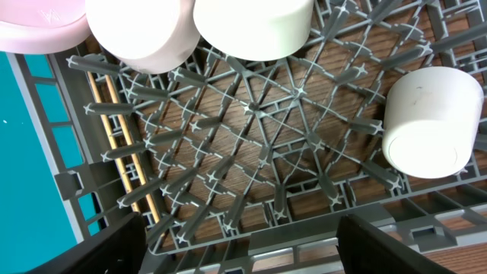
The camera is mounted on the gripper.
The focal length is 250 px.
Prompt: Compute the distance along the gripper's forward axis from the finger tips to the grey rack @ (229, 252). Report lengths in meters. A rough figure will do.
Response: Looking down the gripper's axis, the fingertips are behind the grey rack @ (229, 252) by 0.14 m.

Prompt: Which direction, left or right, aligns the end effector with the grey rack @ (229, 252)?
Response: To center on the grey rack @ (229, 252), the arm must translate left.

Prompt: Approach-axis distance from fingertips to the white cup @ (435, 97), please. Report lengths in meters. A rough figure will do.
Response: Depth-wise, along the approach, the white cup @ (435, 97) lies in front of the fingers by 0.12 m.

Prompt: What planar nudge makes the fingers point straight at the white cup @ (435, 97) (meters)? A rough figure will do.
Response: To point right at the white cup @ (435, 97), I need to shift 0.16 m right and 0.02 m up.

